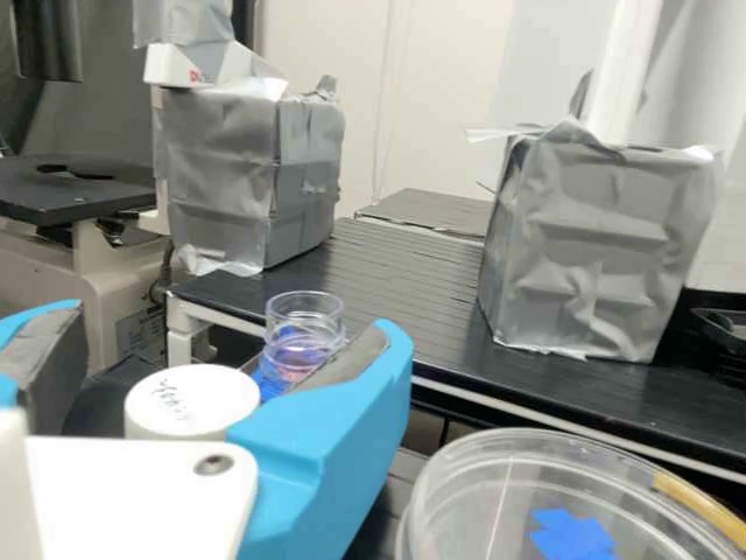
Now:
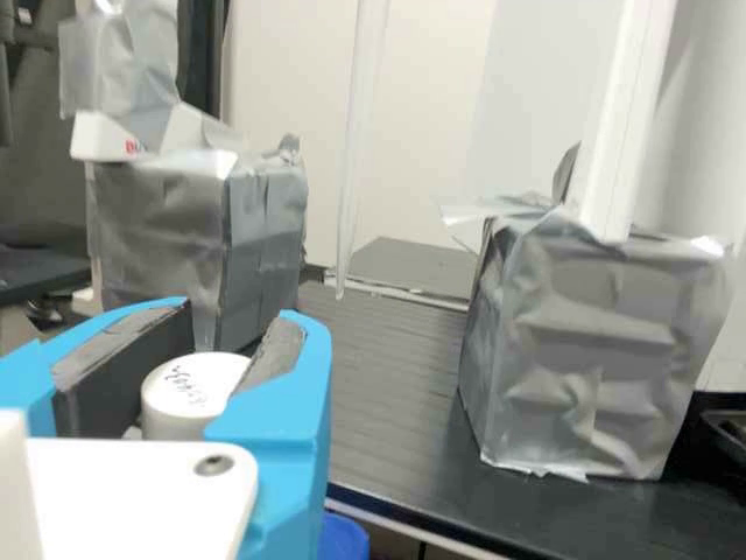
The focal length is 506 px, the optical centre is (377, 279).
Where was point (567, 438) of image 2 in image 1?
[569, 324]
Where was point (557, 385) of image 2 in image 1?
[562, 276]
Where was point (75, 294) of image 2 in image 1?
[141, 213]
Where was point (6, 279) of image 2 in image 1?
[83, 196]
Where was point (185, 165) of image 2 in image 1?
[242, 90]
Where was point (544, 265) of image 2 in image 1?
[554, 168]
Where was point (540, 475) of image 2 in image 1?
[545, 353]
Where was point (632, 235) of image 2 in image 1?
[632, 147]
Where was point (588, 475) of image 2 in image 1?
[587, 356]
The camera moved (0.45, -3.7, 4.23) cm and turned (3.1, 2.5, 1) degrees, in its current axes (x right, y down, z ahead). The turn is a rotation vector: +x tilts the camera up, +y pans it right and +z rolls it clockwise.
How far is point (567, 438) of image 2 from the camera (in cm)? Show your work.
In image 1: (569, 324)
Lens distortion: small
With the camera's turn undone = (569, 324) rotated by (-3.1, -2.5, -1) degrees = (546, 348)
Parallax in y = 348 − 438 = -90 px
Pixels from centre = 348 − 279 = 69 px
Depth = (focal length × move down − pixels from centre × move ahead) / parallax = (506 × (-3.7) − 69 × 4.23) / (-90) = (-1872.2 − 291.87) / (-90) = -2164.07 / (-90) = 24.0 cm
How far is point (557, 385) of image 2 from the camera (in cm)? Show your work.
In image 1: (562, 276)
Lens distortion: small
With the camera's turn undone = (562, 276) rotated by (-3.1, -2.5, -1) degrees = (538, 300)
Parallax in y = 300 − 385 = -85 px
Pixels from centre = 300 − 279 = 21 px
Depth = (focal length × move down − pixels from centre × move ahead) / parallax = (506 × (-3.7) − 21 × 4.23) / (-85) = (-1872.2 − 88.83) / (-85) = -1961.03 / (-85) = 23.1 cm
